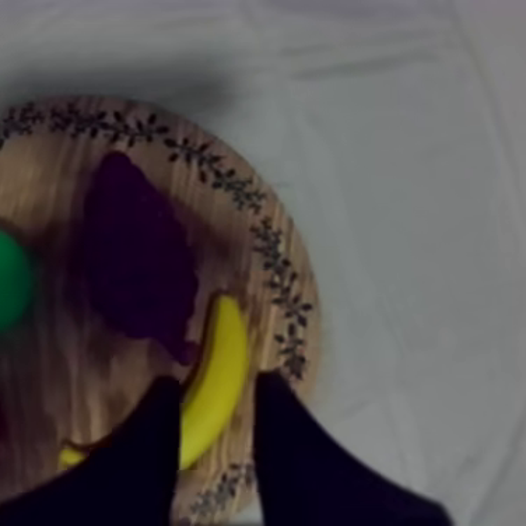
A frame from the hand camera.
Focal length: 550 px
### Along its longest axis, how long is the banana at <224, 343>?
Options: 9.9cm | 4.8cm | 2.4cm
9.9cm

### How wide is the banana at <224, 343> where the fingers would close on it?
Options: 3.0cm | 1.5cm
3.0cm

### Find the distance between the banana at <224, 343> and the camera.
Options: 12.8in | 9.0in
12.8in

